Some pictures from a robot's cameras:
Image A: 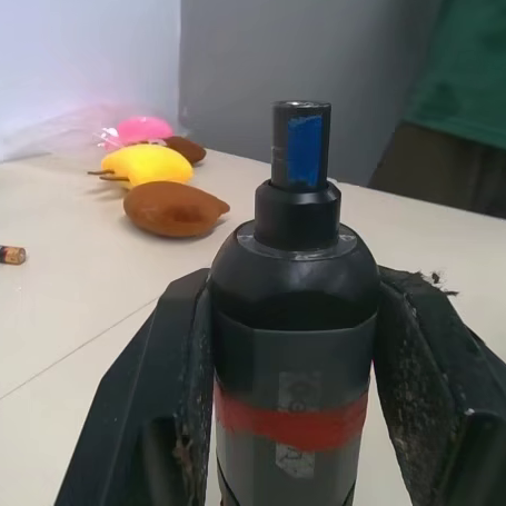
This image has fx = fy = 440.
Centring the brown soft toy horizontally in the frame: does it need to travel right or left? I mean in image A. right
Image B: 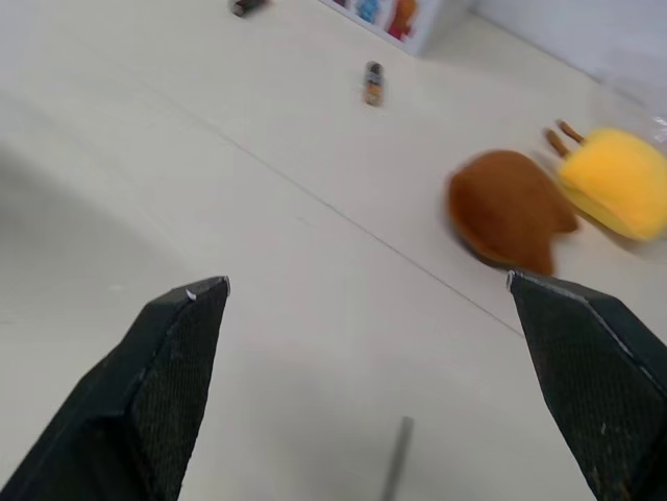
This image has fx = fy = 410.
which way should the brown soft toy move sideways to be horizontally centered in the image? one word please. left
